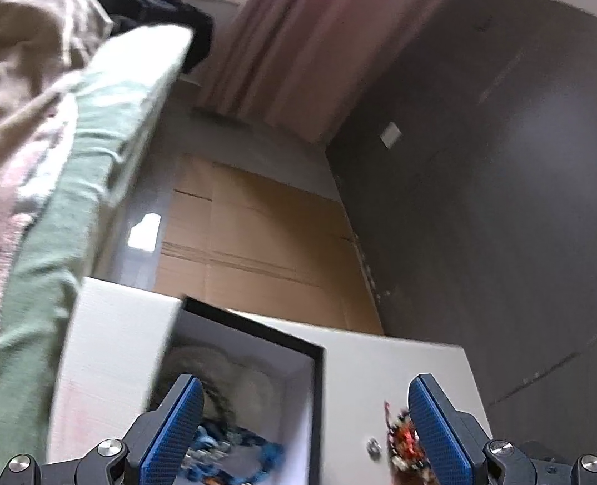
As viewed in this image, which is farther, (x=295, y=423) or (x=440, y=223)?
(x=440, y=223)

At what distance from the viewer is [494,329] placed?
69.4cm

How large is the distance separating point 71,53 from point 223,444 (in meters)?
0.520

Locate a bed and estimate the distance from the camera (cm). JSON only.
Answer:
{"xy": [40, 302], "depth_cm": 20.8}

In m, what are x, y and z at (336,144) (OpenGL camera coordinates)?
(0.183, 0.492, -1.651)

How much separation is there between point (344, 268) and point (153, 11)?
1.026 meters

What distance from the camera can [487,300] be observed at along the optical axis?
2.419ft

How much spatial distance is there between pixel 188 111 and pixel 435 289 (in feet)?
4.067

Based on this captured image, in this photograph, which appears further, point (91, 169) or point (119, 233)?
point (119, 233)

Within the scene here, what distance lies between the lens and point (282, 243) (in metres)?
1.094

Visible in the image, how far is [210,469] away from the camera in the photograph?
0.170 metres

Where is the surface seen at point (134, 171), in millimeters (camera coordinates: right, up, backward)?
(-317, 145, -605)

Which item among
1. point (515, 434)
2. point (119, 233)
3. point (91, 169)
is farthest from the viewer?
point (119, 233)

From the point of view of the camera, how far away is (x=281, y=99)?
4.761 ft

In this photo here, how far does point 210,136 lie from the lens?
134.1 cm

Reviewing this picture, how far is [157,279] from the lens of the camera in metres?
0.781

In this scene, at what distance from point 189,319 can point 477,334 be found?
2.454ft

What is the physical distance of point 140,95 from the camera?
0.493 m
